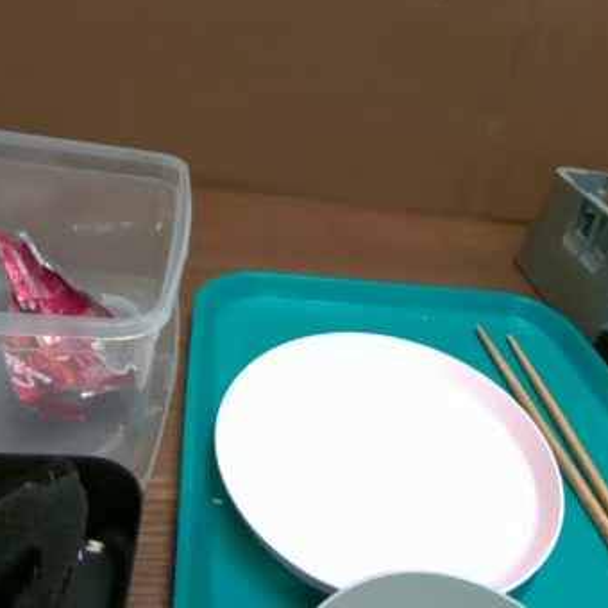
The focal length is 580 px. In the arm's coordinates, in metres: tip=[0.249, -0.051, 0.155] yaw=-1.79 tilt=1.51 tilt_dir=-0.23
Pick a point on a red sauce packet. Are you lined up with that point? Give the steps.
Red sauce packet: pixel (67, 372)
Where the gripper would land if it went straight down: below the picture
Error right in the picture: about -0.098 m
Error up in the picture: about 0.111 m
Picture right, in the arm's axes = (cos(yaw), sin(yaw)) = (cos(-1.79), sin(-1.79)) = (-0.217, -0.976)
Picture up, in the arm's axes = (-sin(yaw), cos(yaw)) = (0.976, -0.217)
Move = error right * picture right + error up * picture up = -0.098 * (-0.217, -0.976) + 0.111 * (0.976, -0.217) = (0.130, 0.072) m
New position = tip + move = (0.249, -0.051) + (0.130, 0.072) = (0.379, 0.021) m
Length of the move = sqrt(0.130^2 + 0.072^2) = 0.149 m
Lined up (within 0.02 m)? 0.149 >= 0.02, so no
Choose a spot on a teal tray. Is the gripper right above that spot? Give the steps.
Teal tray: pixel (261, 310)
Where the gripper would land if it went straight down: below the picture
Error right in the picture: about -0.040 m
Error up in the picture: about 0.292 m
Picture right, in the arm's axes = (cos(yaw), sin(yaw)) = (cos(-1.79), sin(-1.79)) = (-0.217, -0.976)
Picture up, in the arm's axes = (-sin(yaw), cos(yaw)) = (0.976, -0.217)
Move = error right * picture right + error up * picture up = -0.040 * (-0.217, -0.976) + 0.292 * (0.976, -0.217) = (0.294, -0.024) m
New position = tip + move = (0.249, -0.051) + (0.294, -0.024) = (0.543, -0.075) m
Length of the move = sqrt(0.294^2 + (-0.024)^2) = 0.295 m
Lined up (within 0.02 m)? 0.295 >= 0.02, so no
